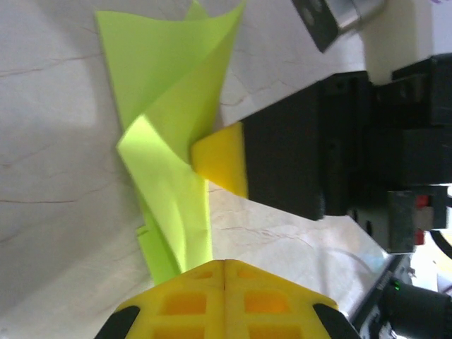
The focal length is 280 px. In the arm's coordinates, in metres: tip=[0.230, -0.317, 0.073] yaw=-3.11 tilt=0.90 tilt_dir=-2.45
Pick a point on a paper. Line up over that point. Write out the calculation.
Paper: pixel (168, 65)
Going straight down, the gripper lands at: (144, 249)
Gap right in the picture ~ 0.010 m
Gap up in the picture ~ 0.091 m
Picture right, in the arm's axes = (cos(yaw), sin(yaw)) = (cos(-3.11), sin(-3.11)) = (-1.000, -0.032)
Picture up, in the arm's axes = (-sin(yaw), cos(yaw)) = (0.032, -1.000)
Move = gap right * picture right + gap up * picture up = 0.010 * (-1.000, -0.032) + 0.091 * (0.032, -1.000) = (-0.007, -0.091) m
Goal = tip + move = (0.230, -0.317) + (-0.007, -0.091) = (0.223, -0.408) m
Distance to move = sqrt((-0.007)**2 + (-0.091)**2) = 0.091 m
Already lined up (within 0.02 m)? 0.091 >= 0.02, so no
